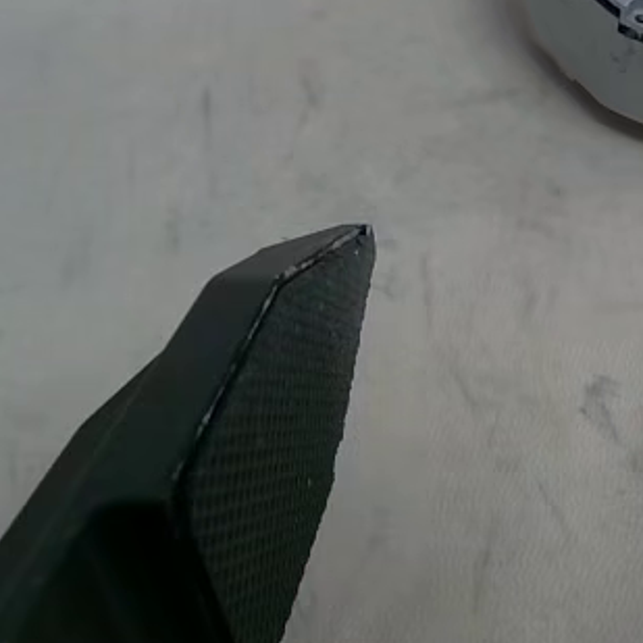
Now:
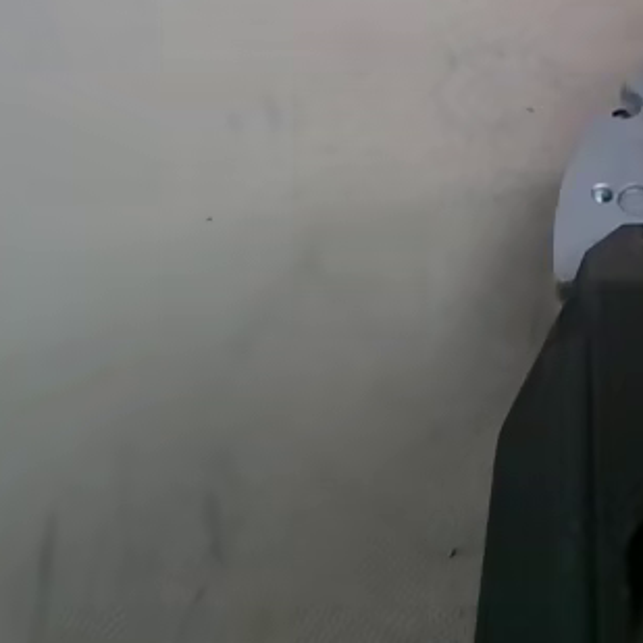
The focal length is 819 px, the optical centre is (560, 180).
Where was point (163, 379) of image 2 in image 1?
[260, 44]
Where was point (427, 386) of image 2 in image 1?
[439, 43]
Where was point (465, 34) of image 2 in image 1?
out of view
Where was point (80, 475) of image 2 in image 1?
[211, 89]
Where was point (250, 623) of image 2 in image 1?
[333, 151]
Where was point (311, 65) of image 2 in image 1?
out of view
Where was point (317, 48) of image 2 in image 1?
out of view
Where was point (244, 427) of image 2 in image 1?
[318, 66]
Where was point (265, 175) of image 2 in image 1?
out of view
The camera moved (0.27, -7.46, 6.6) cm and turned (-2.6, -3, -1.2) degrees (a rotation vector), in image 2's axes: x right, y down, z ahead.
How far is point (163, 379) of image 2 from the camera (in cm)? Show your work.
Same point in image 1: (260, 44)
Lens distortion: small
Without the rotation = (260, 44) rotated by (2.6, 3, 1.2) degrees = (309, 2)
Disparity in y = 2 - 379 = -377 px
Pixels from centre = 2 - 180 = -178 px
Depth = (focal length · move down - pixels from centre · move ahead) / disparity = (819 · (-7.46) - (-178) · 6.6) / (-377) = (-6109.74 - (-1174.8)) / (-377) = -4934.94 / (-377) = 13.1 cm
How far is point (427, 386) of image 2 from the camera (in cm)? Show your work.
Same point in image 1: (439, 43)
Lens distortion: small
Without the rotation = (439, 43) rotated by (2.6, 3, 1.2) degrees = (485, 3)
Disparity in y = 3 - 386 = -383 px
Pixels from centre = 3 - 180 = -177 px
Depth = (focal length · move down - pixels from centre · move ahead) / disparity = (819 · (-7.46) - (-177) · 6.6) / (-383) = (-6109.74 - (-1168.2)) / (-383) = -4941.54 / (-383) = 12.9 cm
